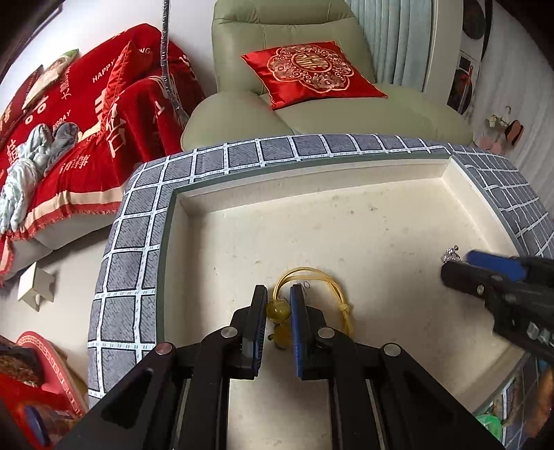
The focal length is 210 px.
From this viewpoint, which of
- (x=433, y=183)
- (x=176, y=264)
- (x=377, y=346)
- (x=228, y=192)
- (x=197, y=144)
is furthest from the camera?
(x=197, y=144)

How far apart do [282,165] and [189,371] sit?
150 mm

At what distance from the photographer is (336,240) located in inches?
6.05

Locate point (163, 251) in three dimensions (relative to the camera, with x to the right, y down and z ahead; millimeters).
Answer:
(-76, 10, 124)

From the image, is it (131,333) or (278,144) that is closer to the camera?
(131,333)

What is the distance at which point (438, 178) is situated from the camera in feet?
0.630

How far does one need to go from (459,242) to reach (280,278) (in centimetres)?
16.7

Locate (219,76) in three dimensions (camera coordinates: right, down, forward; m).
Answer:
(-0.261, -0.698, 0.709)

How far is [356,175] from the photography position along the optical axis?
0.176 metres

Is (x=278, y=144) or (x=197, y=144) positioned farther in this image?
(x=197, y=144)

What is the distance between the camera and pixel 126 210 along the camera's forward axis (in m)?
0.183

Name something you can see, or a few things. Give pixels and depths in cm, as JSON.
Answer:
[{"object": "cream-lined shallow tray", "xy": [346, 214], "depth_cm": 16.7}, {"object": "pale green leather armchair", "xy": [312, 114], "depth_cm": 50.2}, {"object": "red embroidered satin cushion", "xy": [312, 72], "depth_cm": 54.3}]

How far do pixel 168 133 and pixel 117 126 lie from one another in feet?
0.560

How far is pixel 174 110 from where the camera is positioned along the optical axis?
0.497 metres

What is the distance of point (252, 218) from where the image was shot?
0.170 m

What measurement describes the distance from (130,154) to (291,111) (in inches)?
19.71

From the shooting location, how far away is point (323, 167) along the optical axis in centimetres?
16.5

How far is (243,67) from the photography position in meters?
0.653
